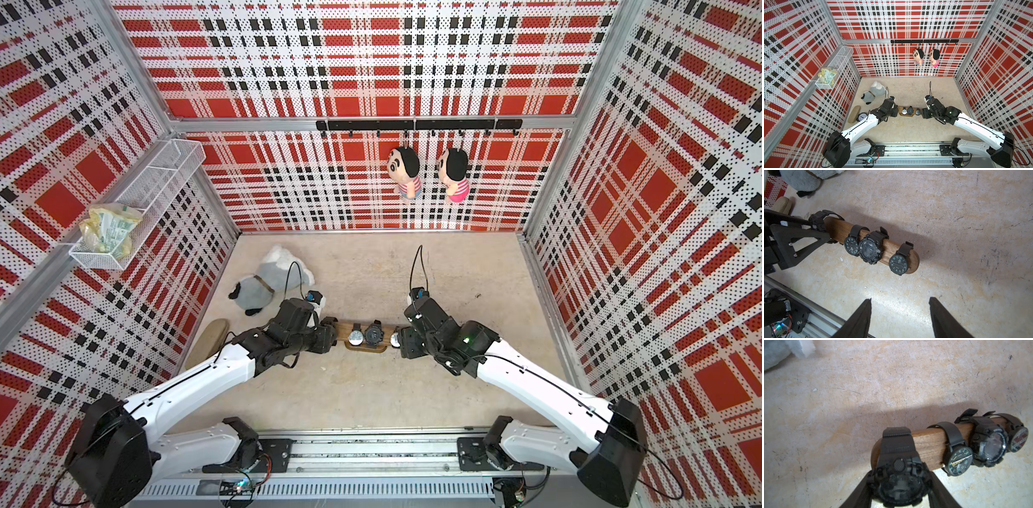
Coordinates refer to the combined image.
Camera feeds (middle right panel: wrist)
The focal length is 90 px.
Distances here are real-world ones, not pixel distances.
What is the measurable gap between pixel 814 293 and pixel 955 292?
0.442 metres

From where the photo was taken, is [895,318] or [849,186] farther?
[849,186]

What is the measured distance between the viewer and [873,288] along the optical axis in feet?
0.926

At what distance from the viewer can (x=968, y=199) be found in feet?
0.868

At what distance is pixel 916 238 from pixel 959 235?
113mm

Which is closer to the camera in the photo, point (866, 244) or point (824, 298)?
point (866, 244)

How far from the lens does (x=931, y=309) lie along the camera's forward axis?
3.63 inches

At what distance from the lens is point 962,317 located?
0.227m

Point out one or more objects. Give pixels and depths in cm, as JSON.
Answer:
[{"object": "stand", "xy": [890, 249], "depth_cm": 19.8}, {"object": "table", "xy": [953, 213], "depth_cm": 26.7}]

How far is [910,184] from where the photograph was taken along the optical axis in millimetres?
308

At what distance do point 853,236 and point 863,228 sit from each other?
0.096 feet

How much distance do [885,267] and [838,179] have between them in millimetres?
384

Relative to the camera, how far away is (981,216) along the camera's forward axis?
0.251 metres

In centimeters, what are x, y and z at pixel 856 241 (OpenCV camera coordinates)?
(-9.1, -2.2, 20.0)

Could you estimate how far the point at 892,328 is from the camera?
25.6 centimetres

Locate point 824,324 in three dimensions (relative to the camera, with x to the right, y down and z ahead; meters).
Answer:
(-0.236, 0.212, 0.297)

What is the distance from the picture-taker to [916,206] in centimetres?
29.3

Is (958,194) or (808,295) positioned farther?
(808,295)
